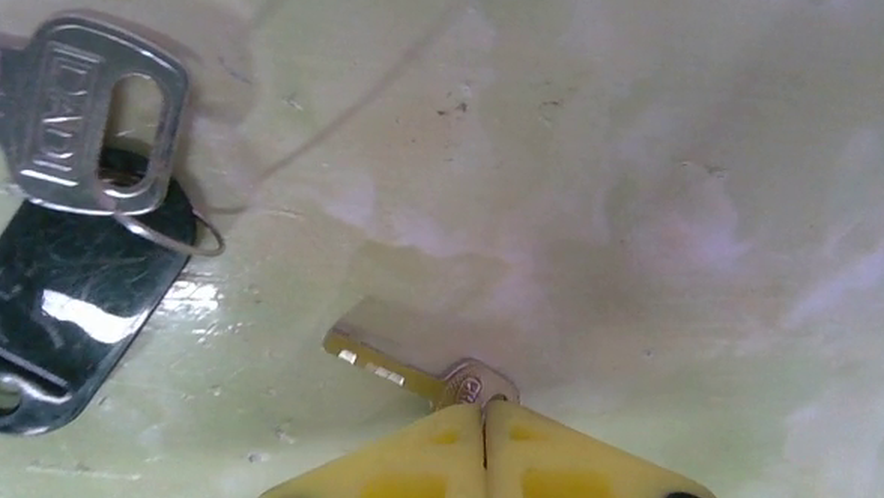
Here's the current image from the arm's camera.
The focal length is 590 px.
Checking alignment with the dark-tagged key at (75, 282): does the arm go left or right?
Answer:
left
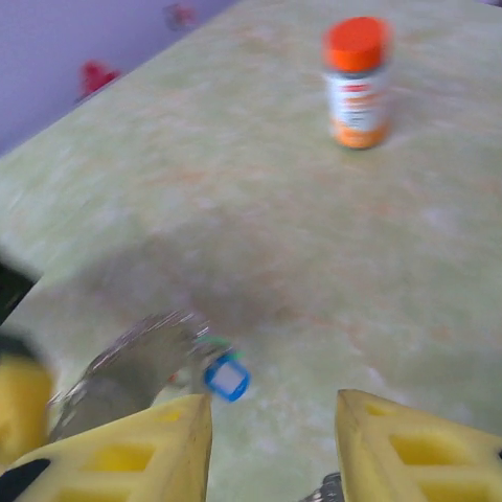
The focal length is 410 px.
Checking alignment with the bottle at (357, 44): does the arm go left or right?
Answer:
right
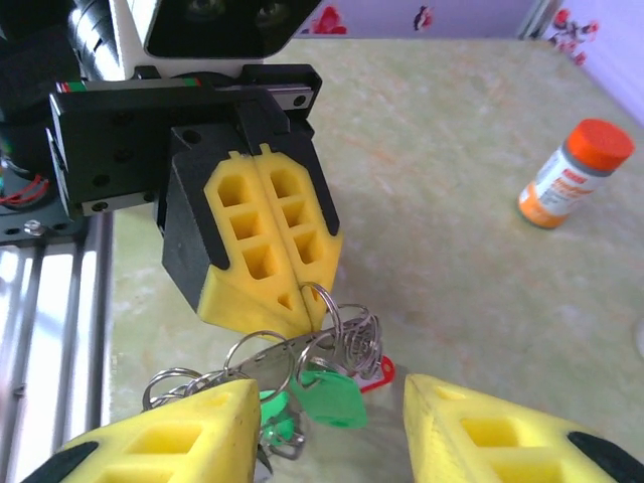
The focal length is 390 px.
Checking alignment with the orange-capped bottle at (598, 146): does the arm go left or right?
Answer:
right
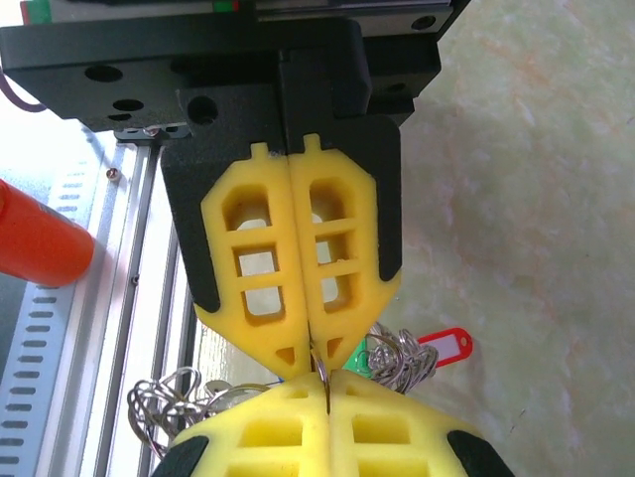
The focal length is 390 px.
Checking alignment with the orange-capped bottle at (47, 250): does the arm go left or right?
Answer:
left
